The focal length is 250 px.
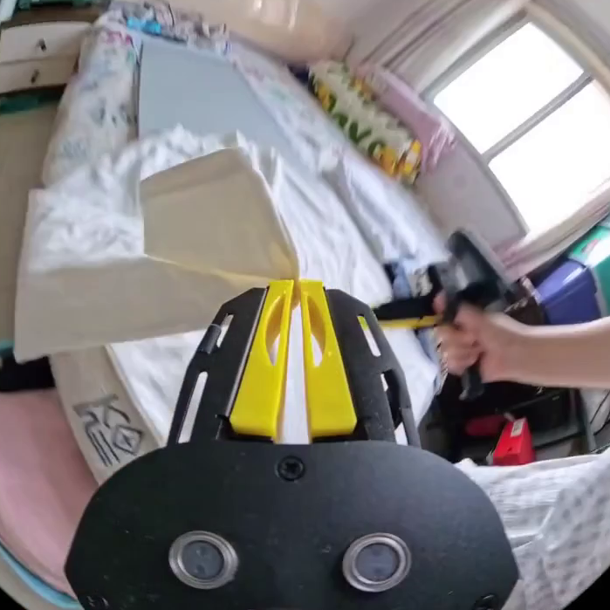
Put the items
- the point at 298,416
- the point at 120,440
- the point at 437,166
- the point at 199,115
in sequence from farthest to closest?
the point at 437,166
the point at 199,115
the point at 298,416
the point at 120,440

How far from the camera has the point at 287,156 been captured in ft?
1.892

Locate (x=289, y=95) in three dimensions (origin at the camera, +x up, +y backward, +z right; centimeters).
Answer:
(100.4, -90.7, -6.8)

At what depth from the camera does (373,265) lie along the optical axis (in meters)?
0.584

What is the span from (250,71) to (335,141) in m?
0.559

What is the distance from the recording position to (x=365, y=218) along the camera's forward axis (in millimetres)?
645

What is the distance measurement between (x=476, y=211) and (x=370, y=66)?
4.070 feet

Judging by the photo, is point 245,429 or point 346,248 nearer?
point 245,429

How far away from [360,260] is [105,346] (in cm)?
50.2

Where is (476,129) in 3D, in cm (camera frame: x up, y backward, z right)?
(131.7, -131.7, 137.9)

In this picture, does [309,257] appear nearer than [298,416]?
No

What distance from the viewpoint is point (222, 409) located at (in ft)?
0.217

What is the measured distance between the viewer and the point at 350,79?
1108mm

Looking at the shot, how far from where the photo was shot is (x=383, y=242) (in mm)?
644

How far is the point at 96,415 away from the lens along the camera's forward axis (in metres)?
0.169

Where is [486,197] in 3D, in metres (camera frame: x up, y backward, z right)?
(0.697, -1.315, 1.268)

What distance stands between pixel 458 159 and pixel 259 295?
1947 mm

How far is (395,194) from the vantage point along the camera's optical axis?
3.725 ft

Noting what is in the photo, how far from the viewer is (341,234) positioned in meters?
0.539

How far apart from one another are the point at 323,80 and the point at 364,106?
33.3 centimetres

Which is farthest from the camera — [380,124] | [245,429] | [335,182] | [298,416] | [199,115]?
[380,124]

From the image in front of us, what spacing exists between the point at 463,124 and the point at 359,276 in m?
1.971

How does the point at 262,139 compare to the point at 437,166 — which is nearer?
the point at 262,139
